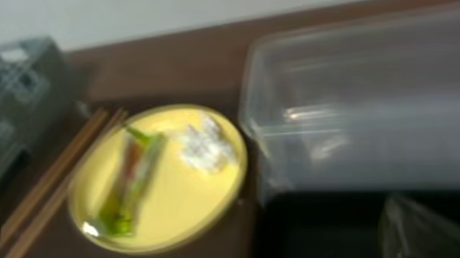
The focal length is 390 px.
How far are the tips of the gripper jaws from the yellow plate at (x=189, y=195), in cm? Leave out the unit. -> 29
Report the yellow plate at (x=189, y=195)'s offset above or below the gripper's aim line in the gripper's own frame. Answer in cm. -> 18 down
